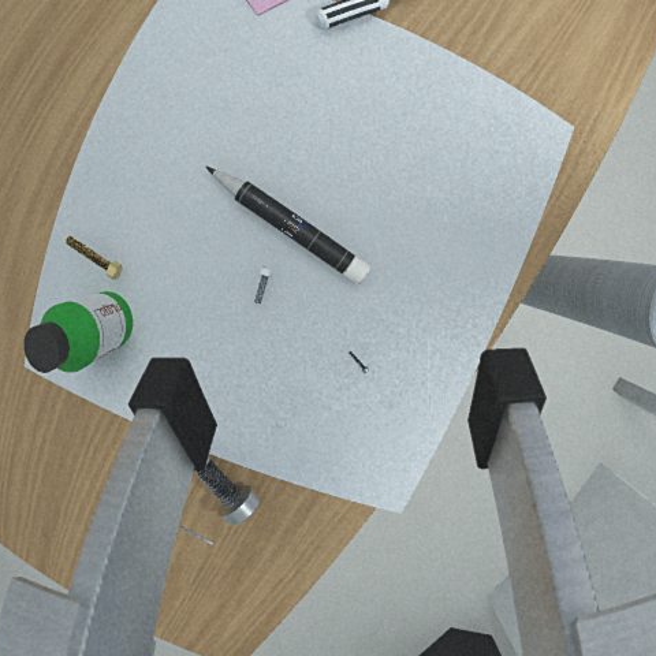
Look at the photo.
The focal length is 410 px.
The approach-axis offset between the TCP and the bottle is 108 mm.
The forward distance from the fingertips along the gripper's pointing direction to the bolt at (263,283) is 194 mm.
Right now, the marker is 217 mm from the gripper tips.
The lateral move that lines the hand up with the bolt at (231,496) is 108 mm to the left.
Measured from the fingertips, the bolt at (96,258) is 285 mm away.
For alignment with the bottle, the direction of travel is left.
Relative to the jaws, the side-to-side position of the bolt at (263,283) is 71 mm to the left.
